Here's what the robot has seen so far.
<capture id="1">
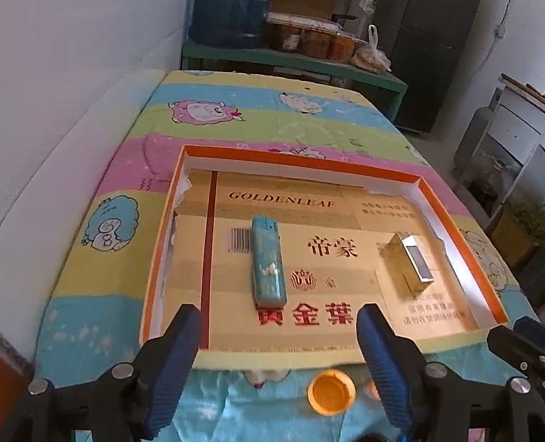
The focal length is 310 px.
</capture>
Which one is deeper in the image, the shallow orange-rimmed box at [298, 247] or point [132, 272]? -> the shallow orange-rimmed box at [298, 247]
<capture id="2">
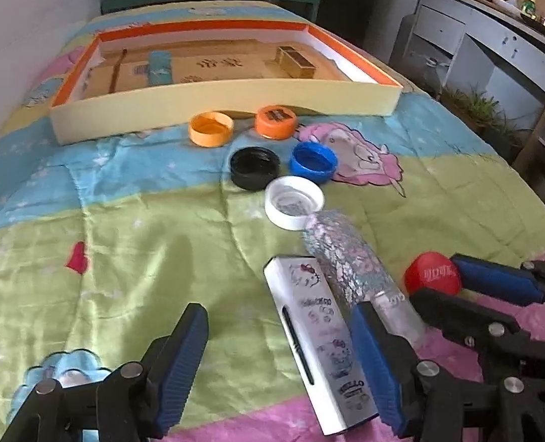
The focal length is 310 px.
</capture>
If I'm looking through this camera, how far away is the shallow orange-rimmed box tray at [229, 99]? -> 21.5 cm
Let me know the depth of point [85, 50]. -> 25.5 cm
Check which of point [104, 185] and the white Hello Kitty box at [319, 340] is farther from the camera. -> point [104, 185]
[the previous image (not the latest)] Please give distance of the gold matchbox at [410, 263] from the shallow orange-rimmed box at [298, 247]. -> 10.7 cm
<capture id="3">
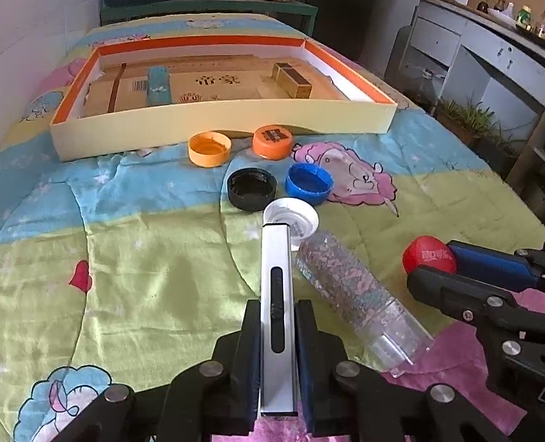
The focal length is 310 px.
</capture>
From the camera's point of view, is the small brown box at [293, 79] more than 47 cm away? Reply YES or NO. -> NO
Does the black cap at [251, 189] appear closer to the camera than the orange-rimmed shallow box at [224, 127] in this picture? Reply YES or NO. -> YES
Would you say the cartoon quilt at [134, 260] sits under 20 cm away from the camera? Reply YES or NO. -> YES
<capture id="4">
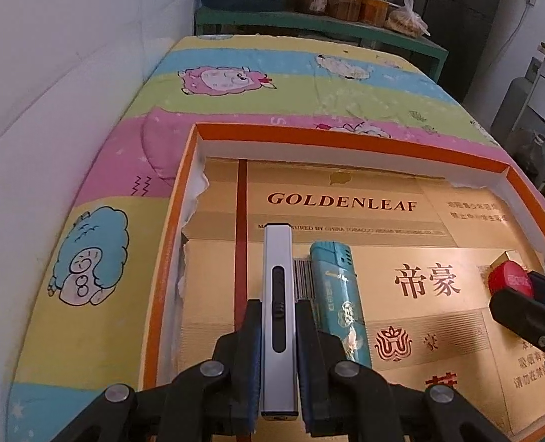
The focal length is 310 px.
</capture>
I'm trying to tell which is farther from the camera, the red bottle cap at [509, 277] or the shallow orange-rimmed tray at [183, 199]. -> the shallow orange-rimmed tray
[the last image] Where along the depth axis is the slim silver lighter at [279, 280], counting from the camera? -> 11.2 cm
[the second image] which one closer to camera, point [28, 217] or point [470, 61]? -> point [28, 217]
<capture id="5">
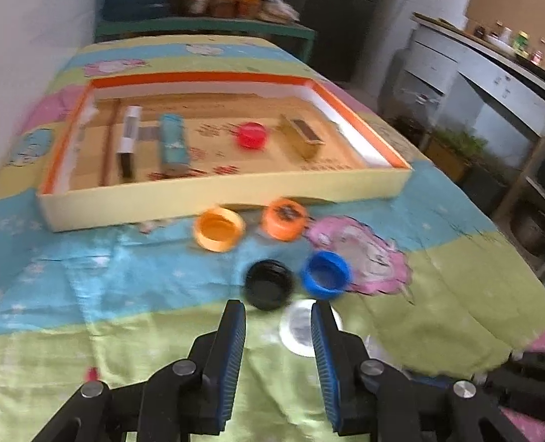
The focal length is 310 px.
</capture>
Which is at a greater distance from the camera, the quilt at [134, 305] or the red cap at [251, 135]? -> the red cap
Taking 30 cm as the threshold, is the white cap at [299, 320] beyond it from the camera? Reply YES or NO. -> NO
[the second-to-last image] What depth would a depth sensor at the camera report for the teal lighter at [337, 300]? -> 14.2 cm
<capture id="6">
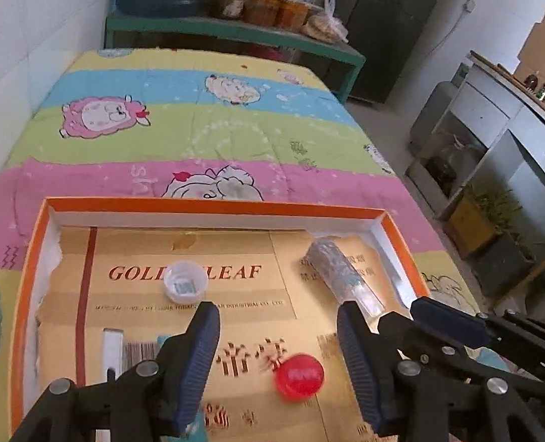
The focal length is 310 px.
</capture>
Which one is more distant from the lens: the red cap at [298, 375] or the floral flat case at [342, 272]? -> the floral flat case
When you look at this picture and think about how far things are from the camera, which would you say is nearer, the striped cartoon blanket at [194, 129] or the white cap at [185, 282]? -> the white cap
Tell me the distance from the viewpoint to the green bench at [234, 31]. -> 75.2 cm
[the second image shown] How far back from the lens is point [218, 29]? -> 35.8 cm
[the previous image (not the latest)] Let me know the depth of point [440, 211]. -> 28.6 cm
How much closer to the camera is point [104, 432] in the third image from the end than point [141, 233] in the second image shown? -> 10.2 cm
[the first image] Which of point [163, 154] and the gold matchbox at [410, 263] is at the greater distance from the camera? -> point [163, 154]
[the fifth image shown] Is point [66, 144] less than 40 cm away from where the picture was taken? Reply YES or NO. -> YES
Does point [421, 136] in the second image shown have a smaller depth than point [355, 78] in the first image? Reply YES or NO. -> YES
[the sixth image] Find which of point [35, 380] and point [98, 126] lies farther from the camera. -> point [98, 126]
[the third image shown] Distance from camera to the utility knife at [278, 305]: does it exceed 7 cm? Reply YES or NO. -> YES
